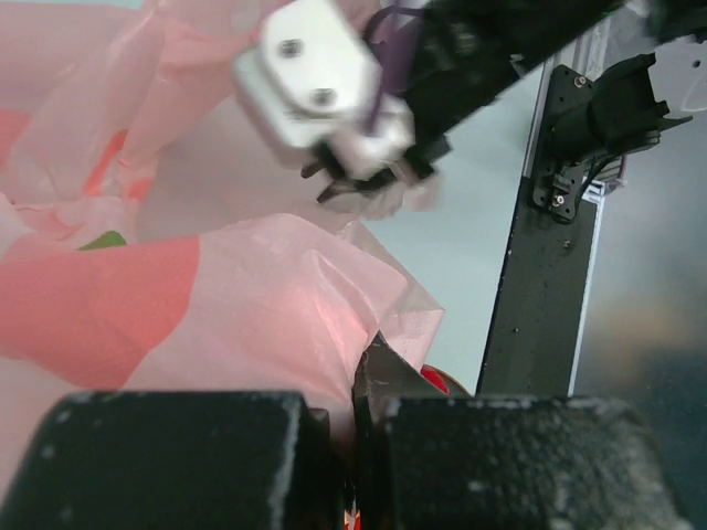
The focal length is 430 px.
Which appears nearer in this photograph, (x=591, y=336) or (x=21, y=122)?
(x=21, y=122)

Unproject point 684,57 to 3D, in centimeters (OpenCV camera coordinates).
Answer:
(28.9, -18.6, 37.8)

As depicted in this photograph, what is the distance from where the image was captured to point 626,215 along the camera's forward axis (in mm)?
574

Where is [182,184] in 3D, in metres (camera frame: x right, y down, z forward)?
(-0.157, -0.075, 0.387)

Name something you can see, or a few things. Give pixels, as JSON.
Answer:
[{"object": "bag", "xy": [220, 298]}]

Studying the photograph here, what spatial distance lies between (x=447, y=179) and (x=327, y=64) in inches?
14.20

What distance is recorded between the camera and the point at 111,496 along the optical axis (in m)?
0.030

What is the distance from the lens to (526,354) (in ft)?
1.627

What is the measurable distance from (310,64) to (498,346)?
413mm

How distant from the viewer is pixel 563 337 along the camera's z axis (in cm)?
51.7

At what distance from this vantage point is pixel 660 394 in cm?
56.1

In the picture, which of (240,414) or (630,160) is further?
(630,160)

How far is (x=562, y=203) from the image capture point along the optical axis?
0.528m

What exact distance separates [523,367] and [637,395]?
18.6cm

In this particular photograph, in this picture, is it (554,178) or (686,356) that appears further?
(686,356)

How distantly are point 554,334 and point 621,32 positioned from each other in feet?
1.467

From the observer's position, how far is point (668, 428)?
55.9 centimetres

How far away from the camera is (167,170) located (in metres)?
0.384
